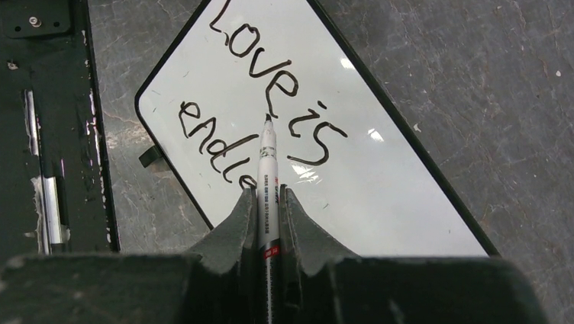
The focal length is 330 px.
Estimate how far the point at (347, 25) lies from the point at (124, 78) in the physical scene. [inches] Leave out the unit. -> 10.5
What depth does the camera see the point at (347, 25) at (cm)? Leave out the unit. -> 39.7
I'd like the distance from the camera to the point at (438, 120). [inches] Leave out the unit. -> 15.6
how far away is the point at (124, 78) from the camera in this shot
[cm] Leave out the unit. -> 35.9
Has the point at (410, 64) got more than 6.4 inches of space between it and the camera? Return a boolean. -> true
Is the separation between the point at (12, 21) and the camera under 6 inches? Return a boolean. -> false
